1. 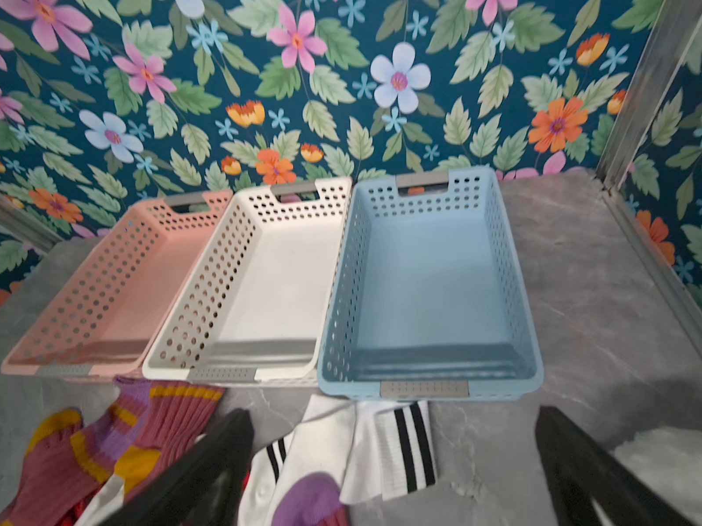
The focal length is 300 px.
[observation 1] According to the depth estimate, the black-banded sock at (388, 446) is 320 mm from the camera.
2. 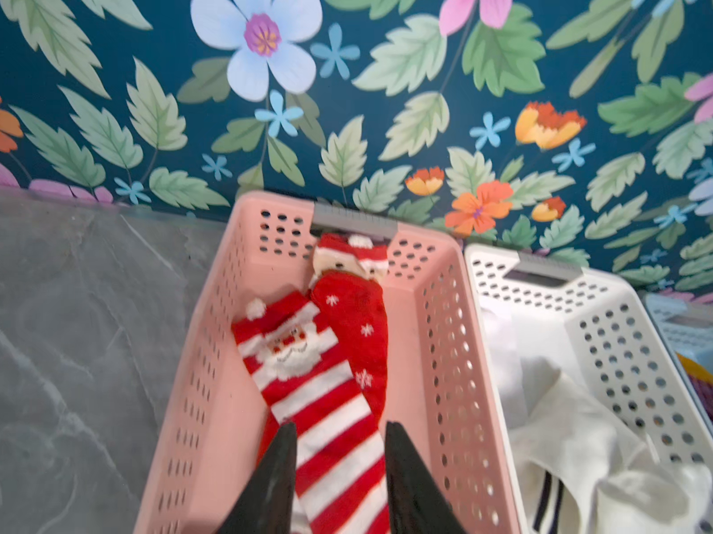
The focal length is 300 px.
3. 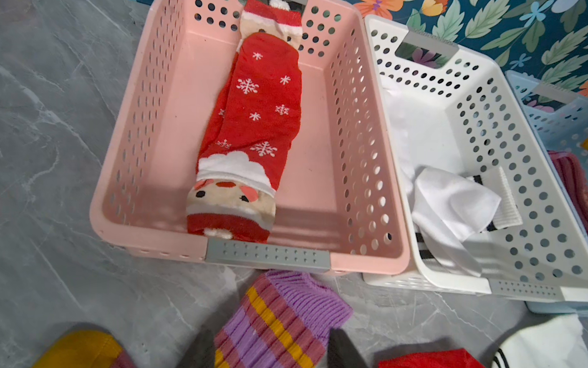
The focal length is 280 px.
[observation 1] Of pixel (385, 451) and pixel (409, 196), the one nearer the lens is pixel (385, 451).
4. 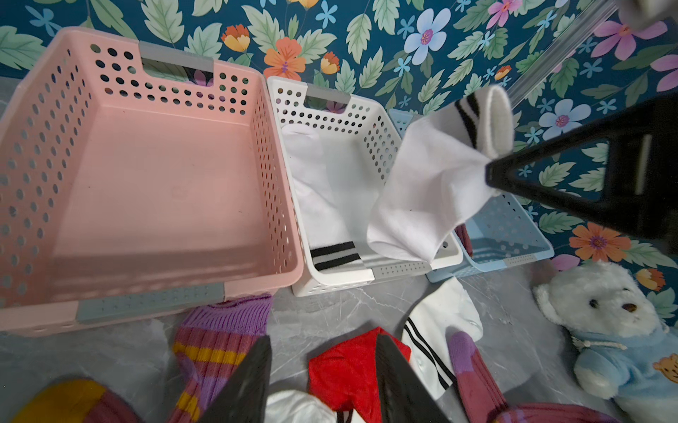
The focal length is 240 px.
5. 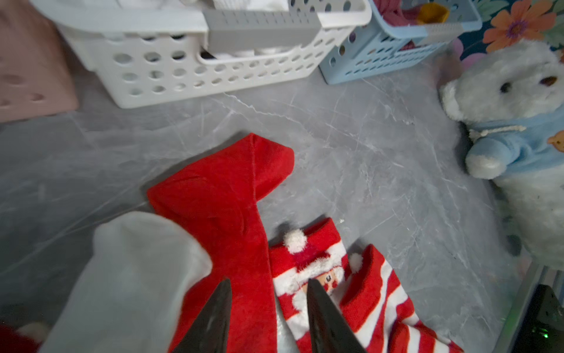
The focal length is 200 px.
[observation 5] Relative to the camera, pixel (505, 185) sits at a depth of 326 mm.
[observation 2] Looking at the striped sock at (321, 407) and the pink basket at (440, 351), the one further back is the pink basket.
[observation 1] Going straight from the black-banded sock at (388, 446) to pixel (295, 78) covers 467 mm.
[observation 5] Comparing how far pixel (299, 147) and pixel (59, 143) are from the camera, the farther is pixel (299, 147).
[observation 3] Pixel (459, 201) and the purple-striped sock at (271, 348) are 253 mm apart.
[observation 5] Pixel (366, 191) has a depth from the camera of 228 mm.
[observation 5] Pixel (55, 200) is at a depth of 125 mm.
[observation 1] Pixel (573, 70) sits 367 mm from the camera.
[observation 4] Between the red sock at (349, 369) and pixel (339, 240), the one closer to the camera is the red sock at (349, 369).
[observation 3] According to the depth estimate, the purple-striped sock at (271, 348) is 217 mm from the camera.
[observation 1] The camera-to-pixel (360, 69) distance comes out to 413 mm.
